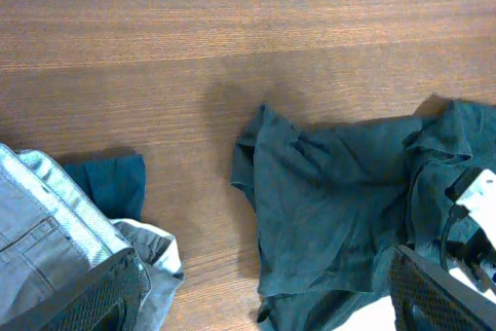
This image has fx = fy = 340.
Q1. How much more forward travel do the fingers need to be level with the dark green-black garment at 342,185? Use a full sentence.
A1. The forward distance from the fingertips along the approach axis to the dark green-black garment at 342,185 is 29.9 cm.

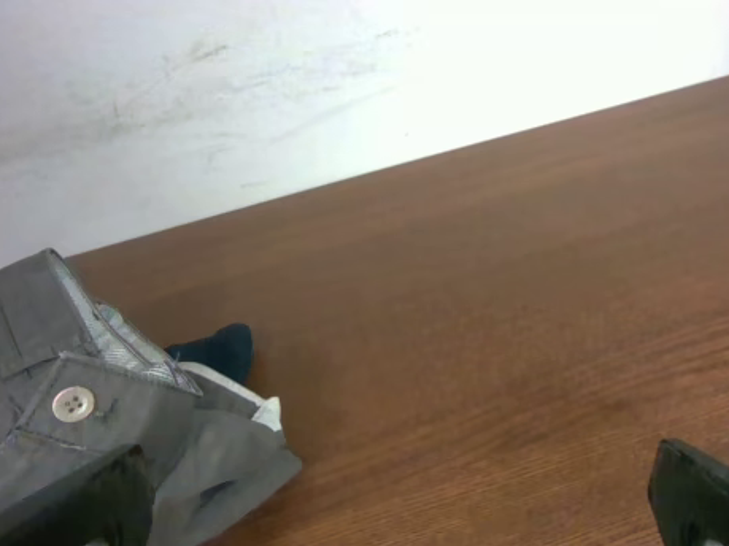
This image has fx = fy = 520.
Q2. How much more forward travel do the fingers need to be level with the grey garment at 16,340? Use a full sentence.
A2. The forward distance from the fingertips along the approach axis to the grey garment at 16,340 is 17.7 cm.

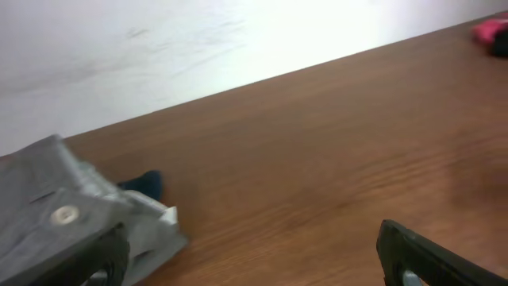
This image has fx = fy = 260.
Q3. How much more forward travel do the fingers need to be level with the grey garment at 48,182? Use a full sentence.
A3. The forward distance from the fingertips along the approach axis to the grey garment at 48,182 is 16.5 cm.

